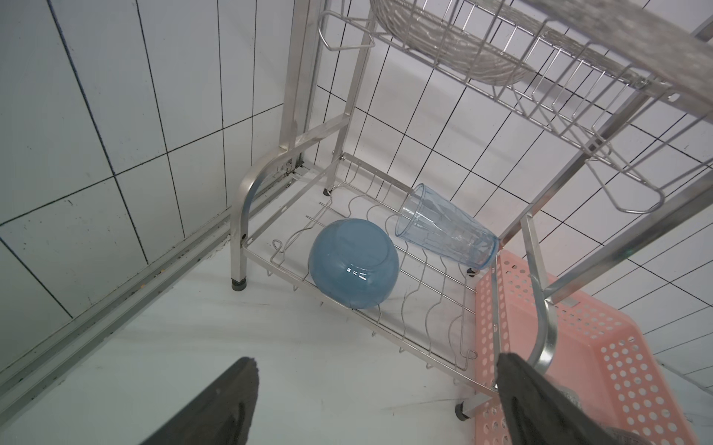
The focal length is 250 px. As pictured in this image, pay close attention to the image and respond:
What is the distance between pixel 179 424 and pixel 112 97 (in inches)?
10.50

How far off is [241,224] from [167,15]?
0.182 m

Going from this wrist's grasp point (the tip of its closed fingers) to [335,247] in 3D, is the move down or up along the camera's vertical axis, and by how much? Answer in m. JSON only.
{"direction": "up", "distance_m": 0.024}

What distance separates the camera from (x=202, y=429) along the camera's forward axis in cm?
6.5

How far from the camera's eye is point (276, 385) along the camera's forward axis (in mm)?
253

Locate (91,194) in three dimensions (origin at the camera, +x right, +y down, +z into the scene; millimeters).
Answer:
(-251, -24, 228)

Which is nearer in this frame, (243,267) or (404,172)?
(243,267)

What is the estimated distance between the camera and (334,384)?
27.1cm

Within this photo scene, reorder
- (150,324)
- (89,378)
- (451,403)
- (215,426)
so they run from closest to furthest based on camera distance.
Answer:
(215,426) < (89,378) < (150,324) < (451,403)

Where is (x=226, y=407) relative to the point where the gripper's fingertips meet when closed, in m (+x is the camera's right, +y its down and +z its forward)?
(-0.042, 0.002, -0.020)

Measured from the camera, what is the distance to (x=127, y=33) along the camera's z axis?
0.199 m

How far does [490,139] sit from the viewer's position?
16.44 inches

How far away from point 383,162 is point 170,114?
1.092 ft

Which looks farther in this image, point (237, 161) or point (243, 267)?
point (237, 161)

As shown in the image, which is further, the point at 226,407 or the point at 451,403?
the point at 451,403

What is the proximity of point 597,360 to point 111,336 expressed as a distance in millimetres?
668

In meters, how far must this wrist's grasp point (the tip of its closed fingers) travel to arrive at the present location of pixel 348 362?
0.220

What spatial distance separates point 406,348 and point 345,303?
7.6cm

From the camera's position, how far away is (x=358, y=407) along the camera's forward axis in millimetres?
265

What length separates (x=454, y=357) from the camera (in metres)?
0.339

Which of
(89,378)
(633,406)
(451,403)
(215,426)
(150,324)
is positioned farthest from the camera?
(633,406)

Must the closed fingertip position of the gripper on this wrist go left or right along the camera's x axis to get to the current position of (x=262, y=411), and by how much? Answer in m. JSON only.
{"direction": "left", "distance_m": 0.098}

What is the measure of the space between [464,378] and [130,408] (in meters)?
0.278

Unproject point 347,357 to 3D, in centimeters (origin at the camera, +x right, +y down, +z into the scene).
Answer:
(-2.1, 14.8, 29.4)

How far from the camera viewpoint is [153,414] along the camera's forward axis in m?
0.211

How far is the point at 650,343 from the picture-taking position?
0.506 meters

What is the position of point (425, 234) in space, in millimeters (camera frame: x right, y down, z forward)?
(87, 15, 359)
